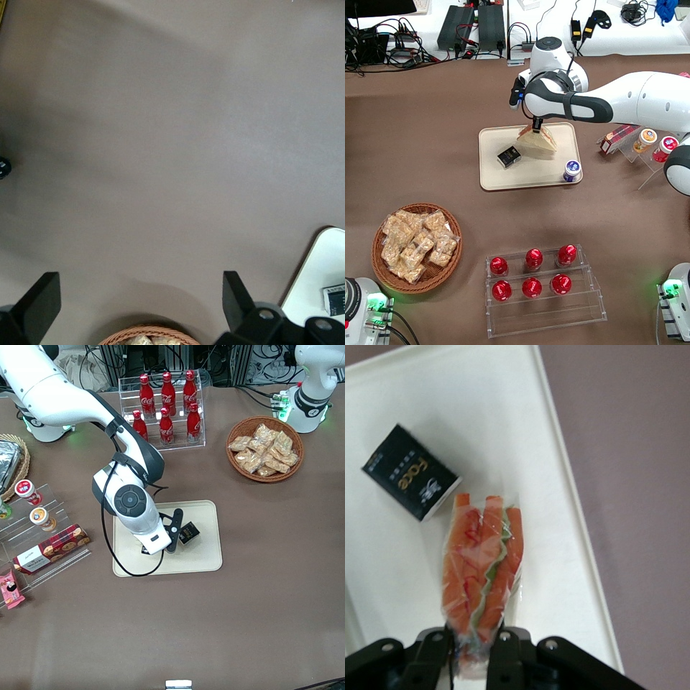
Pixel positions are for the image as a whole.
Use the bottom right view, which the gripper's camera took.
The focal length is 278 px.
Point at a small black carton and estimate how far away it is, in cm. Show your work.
Pixel: (411, 481)
Edge pixels: (379, 446), (441, 501)
Span in pixels = √((441 − 379)² + (501 − 446)²) = 83 px
True span ≈ 7.4 cm
Depth = focal length × true span / span in pixels = 278 × 7.4 / 83 = 24.8 cm
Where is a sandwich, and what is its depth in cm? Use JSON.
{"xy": [481, 575], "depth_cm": 13.0}
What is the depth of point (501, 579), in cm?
13.2
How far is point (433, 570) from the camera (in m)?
0.278
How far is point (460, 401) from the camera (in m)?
0.260
